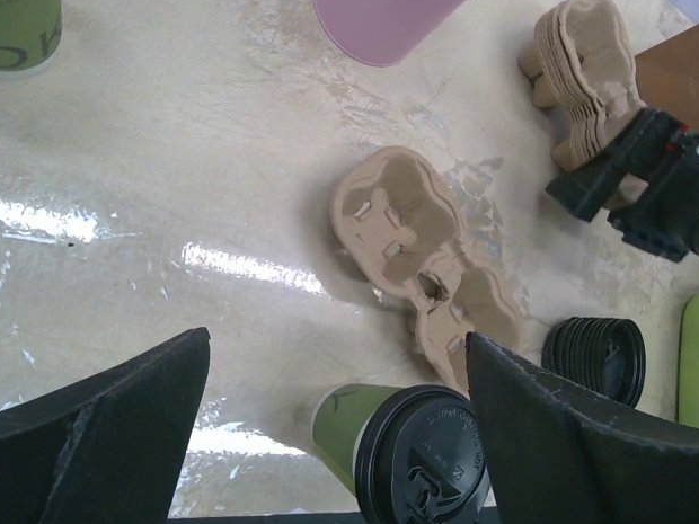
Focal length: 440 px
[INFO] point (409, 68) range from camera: 0.410 m
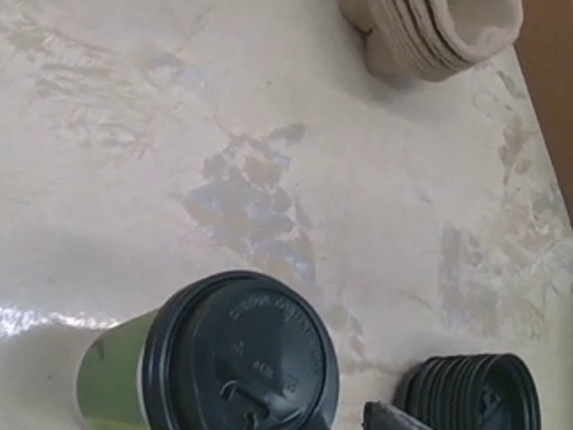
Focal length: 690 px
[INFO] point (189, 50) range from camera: 0.428 m
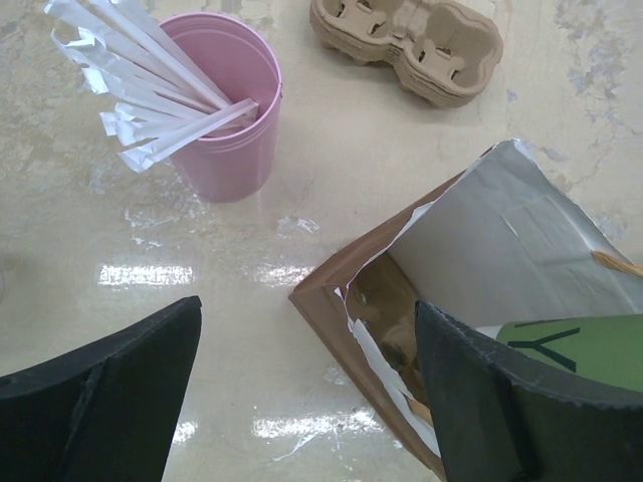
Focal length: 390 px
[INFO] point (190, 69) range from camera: 0.316 m
